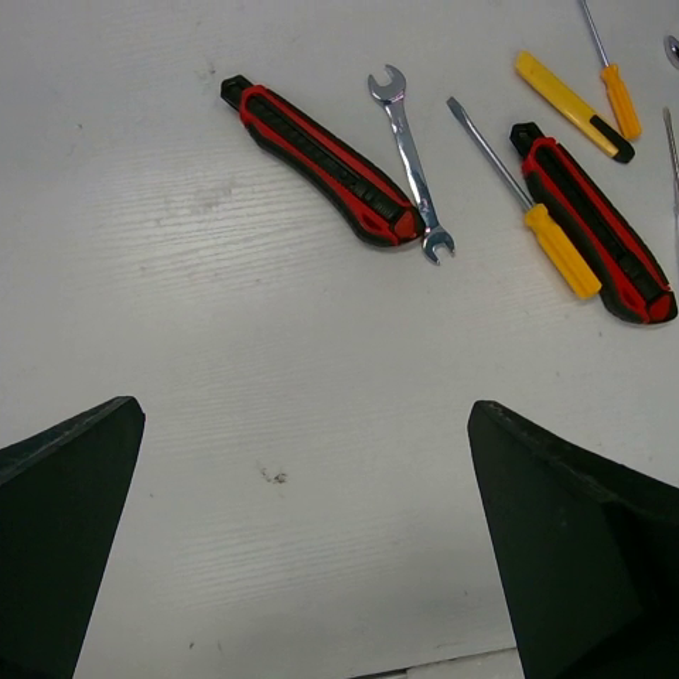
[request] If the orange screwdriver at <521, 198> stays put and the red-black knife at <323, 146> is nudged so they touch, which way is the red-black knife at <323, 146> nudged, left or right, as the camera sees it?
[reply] right
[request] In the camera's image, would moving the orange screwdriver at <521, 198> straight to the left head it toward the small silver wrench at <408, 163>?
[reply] yes
